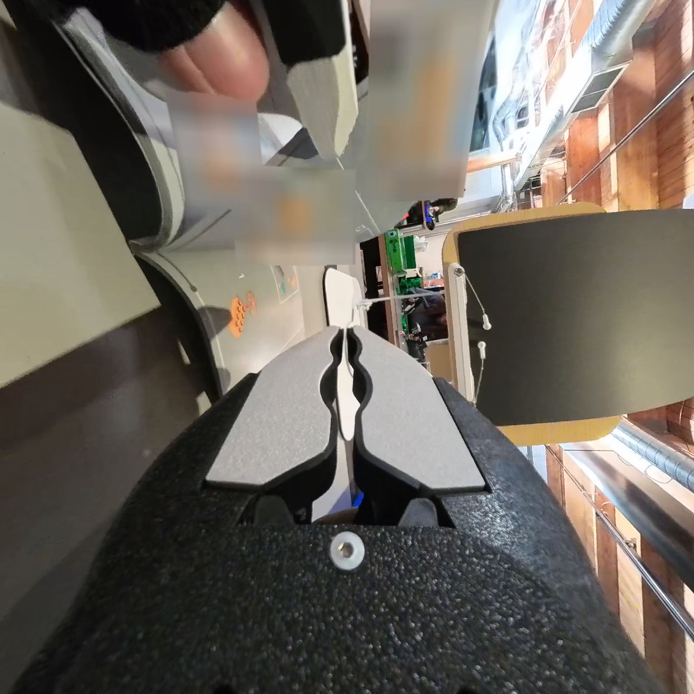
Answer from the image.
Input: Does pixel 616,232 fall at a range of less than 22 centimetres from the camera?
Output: no
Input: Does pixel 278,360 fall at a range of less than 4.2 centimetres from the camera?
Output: no
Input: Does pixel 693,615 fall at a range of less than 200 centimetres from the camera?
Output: no
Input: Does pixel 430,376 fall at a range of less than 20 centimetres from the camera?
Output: yes
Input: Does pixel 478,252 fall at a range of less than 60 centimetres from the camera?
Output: yes
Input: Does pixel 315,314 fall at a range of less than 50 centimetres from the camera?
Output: yes
